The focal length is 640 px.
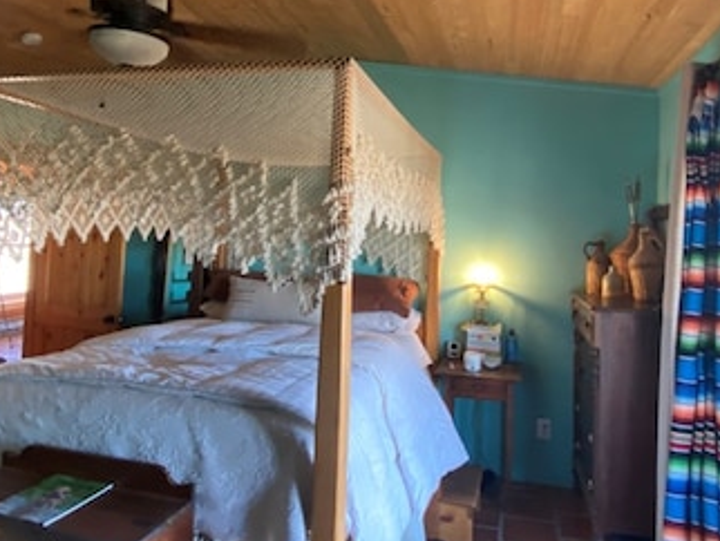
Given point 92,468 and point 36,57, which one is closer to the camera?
point 92,468

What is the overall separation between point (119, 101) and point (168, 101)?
17cm

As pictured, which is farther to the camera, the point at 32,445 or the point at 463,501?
the point at 463,501

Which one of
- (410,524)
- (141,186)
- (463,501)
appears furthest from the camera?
(463,501)

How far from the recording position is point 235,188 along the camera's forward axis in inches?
70.3

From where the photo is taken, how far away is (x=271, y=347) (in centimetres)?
285

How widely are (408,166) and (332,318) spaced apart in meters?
1.12

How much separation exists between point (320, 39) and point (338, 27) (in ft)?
0.80

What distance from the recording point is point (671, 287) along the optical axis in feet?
8.23

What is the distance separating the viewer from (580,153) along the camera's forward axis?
12.2 feet

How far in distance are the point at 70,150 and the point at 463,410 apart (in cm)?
278

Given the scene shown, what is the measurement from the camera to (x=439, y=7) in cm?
264

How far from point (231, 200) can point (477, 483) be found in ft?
7.60

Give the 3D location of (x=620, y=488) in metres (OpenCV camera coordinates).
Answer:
(1.18, 0.97, 2.96)

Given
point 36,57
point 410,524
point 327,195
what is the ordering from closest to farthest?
1. point 327,195
2. point 410,524
3. point 36,57

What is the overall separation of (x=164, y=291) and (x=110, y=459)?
8.12ft

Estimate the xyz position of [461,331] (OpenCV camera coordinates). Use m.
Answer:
(0.62, 0.35, 3.90)

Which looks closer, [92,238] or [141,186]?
[141,186]

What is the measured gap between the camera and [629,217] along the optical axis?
368 centimetres

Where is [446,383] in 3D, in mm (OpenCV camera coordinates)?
(490, 613, 3655)

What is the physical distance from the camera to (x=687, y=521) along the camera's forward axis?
2457mm

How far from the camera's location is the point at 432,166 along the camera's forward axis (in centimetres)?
339

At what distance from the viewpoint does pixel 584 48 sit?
2.94 m
